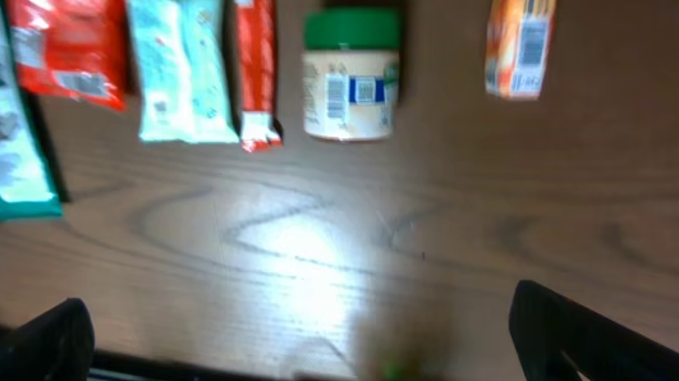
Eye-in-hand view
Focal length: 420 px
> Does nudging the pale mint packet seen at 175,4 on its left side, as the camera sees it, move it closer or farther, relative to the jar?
closer
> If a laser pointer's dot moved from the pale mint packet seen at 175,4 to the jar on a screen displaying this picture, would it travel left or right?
right
